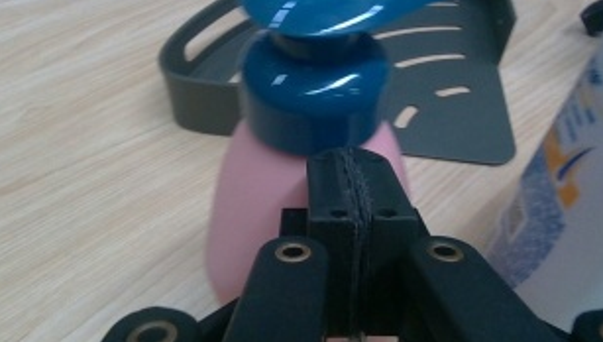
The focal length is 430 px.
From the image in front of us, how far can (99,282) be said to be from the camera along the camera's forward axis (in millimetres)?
207

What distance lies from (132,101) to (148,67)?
38 mm

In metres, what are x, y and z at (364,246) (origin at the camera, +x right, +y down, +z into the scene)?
(0.012, 0.014, 0.081)

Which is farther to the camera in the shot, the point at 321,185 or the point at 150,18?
the point at 150,18

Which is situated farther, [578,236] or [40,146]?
[40,146]

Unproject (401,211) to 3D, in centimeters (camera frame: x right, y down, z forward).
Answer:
(1.9, 0.8, 8.0)

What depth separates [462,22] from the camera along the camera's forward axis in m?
0.356

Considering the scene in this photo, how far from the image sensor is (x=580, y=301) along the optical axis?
122 millimetres

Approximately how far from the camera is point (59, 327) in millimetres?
193

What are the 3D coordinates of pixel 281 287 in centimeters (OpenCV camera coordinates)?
(-0.3, 1.8, 6.4)

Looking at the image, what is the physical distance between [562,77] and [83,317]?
0.341m

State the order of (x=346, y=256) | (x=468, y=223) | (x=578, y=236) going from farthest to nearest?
(x=468, y=223)
(x=578, y=236)
(x=346, y=256)

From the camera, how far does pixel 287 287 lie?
6.4 centimetres

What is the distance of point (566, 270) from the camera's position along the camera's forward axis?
12.0 cm

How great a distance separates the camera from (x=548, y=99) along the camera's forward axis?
0.292 meters

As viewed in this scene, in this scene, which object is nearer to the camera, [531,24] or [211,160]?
[211,160]

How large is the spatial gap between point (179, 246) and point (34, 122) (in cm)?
14.7

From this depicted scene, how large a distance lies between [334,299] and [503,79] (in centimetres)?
28.1

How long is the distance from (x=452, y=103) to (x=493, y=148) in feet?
0.149

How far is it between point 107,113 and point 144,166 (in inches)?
2.37

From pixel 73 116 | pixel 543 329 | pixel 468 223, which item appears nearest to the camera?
pixel 543 329

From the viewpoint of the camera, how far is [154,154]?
26.2 cm

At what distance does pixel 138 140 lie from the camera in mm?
269
